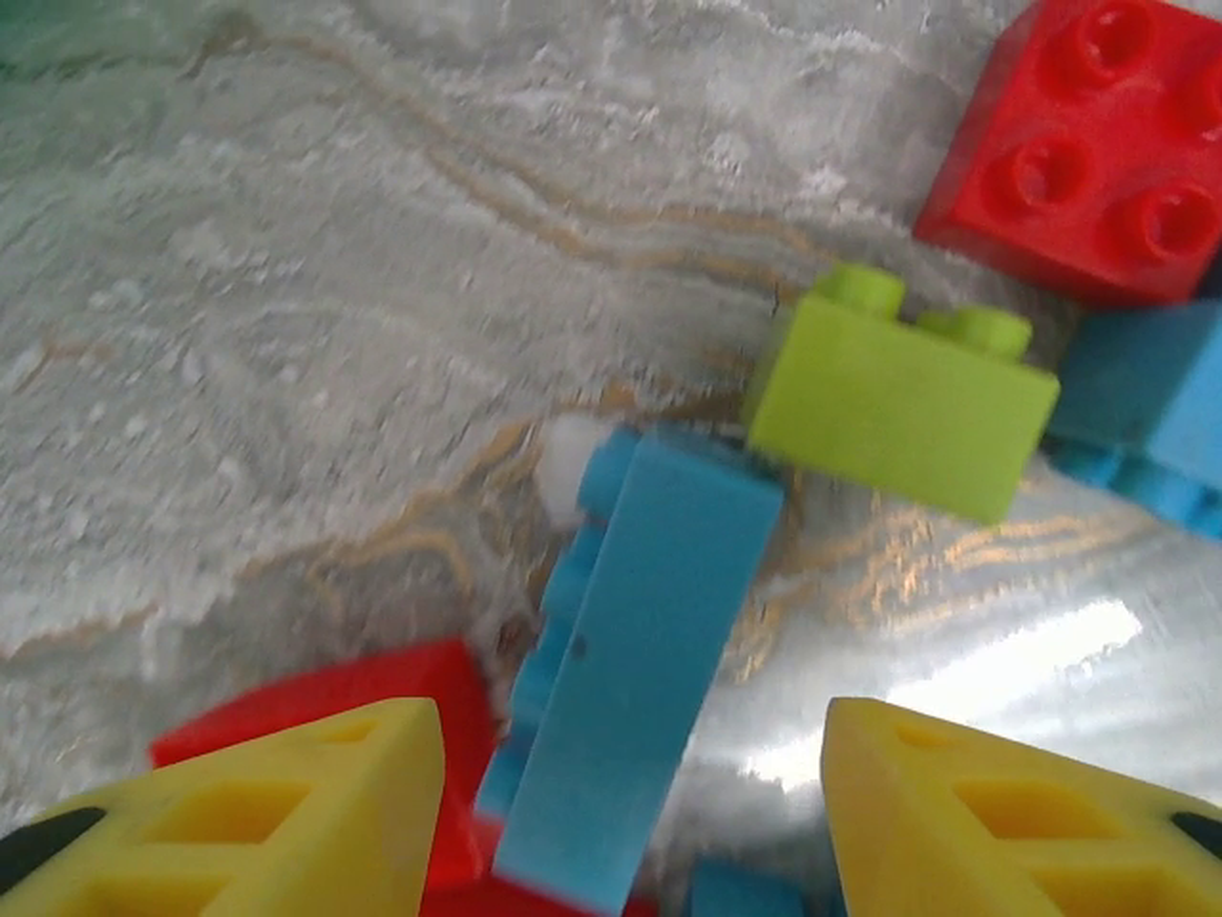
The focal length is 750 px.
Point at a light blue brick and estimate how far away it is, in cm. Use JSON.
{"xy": [715, 883], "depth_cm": 12.9}
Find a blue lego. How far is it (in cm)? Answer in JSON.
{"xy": [642, 600], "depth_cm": 9.4}
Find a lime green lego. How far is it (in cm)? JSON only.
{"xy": [927, 411], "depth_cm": 8.7}
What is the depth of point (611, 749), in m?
0.097
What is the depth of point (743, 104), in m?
0.113
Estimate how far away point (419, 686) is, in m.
0.112
